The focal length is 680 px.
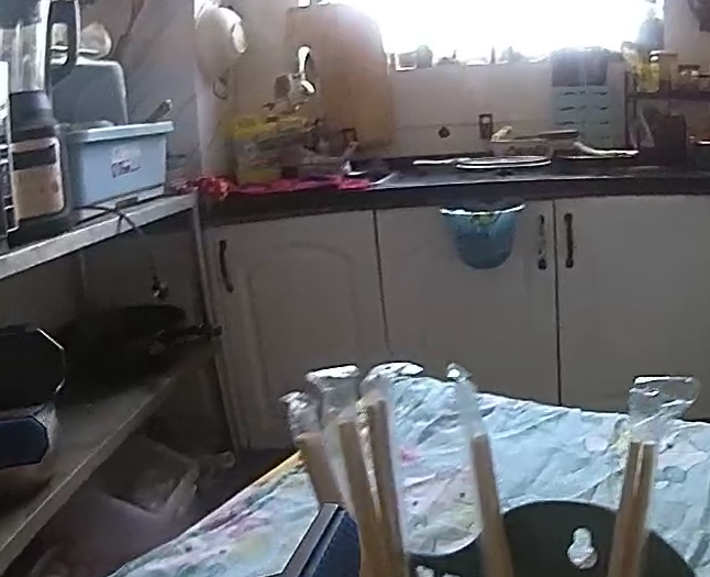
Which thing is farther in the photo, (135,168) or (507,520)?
(135,168)

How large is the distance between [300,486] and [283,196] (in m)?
1.076

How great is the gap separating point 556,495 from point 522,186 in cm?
108.6

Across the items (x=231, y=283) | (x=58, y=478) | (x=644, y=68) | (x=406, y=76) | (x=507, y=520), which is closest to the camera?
(x=507, y=520)

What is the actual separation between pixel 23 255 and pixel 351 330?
880 mm

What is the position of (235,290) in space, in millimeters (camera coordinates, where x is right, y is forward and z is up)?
(-299, 1670, -2)

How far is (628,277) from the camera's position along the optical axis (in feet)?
4.933

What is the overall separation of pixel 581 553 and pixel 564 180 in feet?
4.433

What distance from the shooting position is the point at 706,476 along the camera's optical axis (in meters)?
0.493

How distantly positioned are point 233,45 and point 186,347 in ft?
3.012

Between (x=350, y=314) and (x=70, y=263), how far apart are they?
0.764 m

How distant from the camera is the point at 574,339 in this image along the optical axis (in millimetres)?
1559

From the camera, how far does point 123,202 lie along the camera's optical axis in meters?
1.404

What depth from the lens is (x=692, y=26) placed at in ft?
5.968

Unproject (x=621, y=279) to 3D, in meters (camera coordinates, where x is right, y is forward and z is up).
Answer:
(0.624, 1.505, 0.026)

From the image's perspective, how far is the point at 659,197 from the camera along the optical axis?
145.1 centimetres

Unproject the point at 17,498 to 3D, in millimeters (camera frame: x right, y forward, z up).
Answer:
(-556, 938, -302)

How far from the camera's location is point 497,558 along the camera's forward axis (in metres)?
0.240

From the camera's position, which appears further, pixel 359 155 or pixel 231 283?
pixel 359 155

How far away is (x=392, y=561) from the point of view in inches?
10.66

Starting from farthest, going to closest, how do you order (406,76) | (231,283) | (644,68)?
(406,76)
(644,68)
(231,283)

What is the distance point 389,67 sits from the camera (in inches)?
80.90

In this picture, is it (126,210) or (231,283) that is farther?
(231,283)
